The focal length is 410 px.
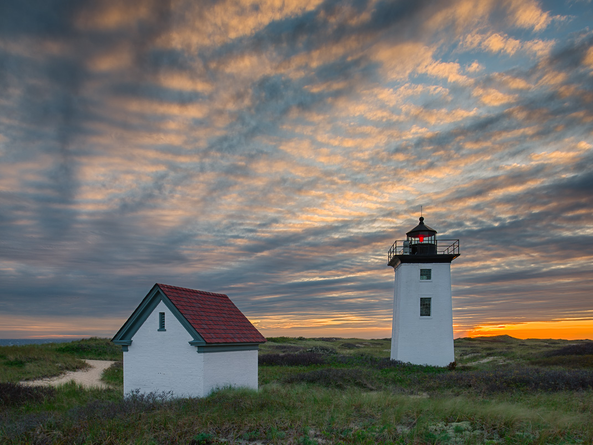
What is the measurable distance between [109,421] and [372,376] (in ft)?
51.9

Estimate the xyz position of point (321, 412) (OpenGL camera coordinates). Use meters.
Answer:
(0.70, -5.51, -11.76)

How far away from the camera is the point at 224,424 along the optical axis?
10277mm

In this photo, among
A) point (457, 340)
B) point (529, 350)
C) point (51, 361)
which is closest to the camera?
point (51, 361)

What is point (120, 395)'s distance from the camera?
60.6ft

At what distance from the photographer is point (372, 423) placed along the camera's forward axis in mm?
10485

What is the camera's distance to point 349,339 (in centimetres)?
7856

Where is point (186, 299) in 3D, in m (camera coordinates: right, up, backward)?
(-4.59, -3.26, -16.84)

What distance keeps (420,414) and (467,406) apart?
1686 mm

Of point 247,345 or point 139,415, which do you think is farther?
point 247,345

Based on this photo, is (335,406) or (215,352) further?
(215,352)

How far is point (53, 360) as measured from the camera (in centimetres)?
2958

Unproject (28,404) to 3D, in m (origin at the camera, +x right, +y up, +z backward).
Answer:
(-11.03, -7.54, -16.39)

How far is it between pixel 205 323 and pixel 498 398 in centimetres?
1157

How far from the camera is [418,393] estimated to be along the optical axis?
18275 mm

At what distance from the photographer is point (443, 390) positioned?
18262 mm

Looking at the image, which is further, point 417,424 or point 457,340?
point 457,340

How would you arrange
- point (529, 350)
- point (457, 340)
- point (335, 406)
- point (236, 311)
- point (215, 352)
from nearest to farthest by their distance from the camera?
point (335, 406) → point (215, 352) → point (236, 311) → point (529, 350) → point (457, 340)

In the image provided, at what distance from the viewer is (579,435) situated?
31.3 ft

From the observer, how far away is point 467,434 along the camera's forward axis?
974cm

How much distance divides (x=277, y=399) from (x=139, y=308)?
6.62m

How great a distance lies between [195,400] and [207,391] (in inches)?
64.4

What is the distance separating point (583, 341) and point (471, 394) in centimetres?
5920
